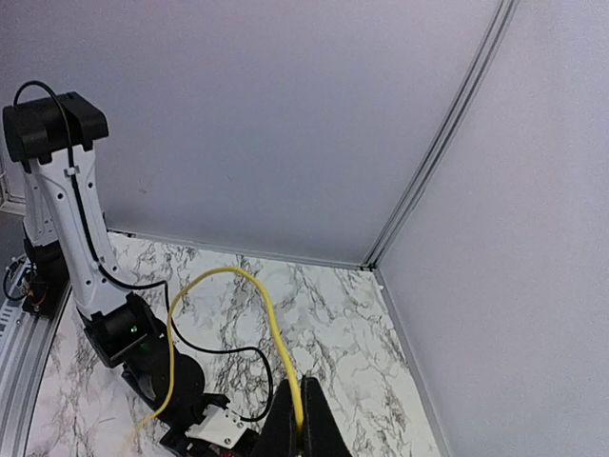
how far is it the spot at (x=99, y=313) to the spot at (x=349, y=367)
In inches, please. Somewhere around 18.8 inches.
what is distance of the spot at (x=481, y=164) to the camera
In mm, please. Depth: 590 millimeters.
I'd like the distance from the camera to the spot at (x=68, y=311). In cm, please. Looks like 48.4 centimeters.
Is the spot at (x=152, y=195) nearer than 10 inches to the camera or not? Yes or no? no
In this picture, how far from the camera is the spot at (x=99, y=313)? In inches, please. It's roughly 11.6 inches from the lens.
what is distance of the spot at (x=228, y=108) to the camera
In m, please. Maybe 0.604 meters.
